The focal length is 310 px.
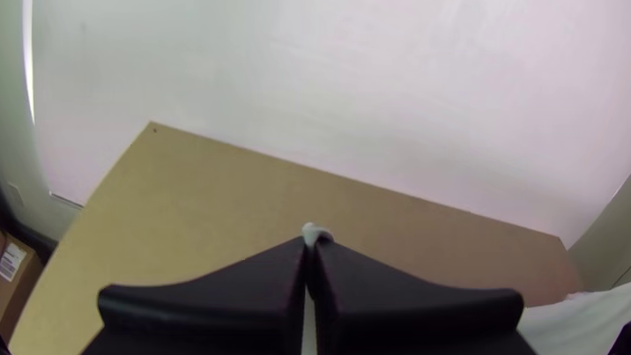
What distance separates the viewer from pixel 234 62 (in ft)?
1.613

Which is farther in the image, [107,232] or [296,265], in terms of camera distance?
[107,232]

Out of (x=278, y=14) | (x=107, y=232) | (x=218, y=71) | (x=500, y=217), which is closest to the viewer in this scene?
(x=107, y=232)

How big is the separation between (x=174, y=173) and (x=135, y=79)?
0.221m

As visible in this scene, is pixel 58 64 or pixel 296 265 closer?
pixel 296 265

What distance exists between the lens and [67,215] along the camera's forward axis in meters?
0.763

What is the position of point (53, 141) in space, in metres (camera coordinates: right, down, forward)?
(-0.699, -0.086, 0.584)

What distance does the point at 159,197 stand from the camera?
1.398ft

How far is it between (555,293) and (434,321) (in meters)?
0.822

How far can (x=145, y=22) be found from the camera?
1.422 feet

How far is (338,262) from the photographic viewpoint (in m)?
0.072

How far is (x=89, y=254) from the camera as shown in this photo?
31.2 cm

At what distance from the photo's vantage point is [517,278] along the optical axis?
54.9 centimetres

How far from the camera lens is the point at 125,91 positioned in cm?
51.3

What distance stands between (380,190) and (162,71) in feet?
1.624

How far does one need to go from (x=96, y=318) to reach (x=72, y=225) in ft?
0.483

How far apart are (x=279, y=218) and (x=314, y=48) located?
286 mm

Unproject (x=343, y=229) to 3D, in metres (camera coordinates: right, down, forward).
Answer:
(0.047, 0.088, 0.509)

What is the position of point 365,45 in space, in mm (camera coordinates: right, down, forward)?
(84, -221, 473)

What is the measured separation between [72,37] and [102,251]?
0.459 m

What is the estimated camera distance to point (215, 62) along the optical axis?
1.604 ft

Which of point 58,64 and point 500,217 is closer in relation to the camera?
point 58,64

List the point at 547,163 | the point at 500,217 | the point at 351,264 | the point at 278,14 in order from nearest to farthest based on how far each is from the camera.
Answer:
1. the point at 351,264
2. the point at 278,14
3. the point at 547,163
4. the point at 500,217
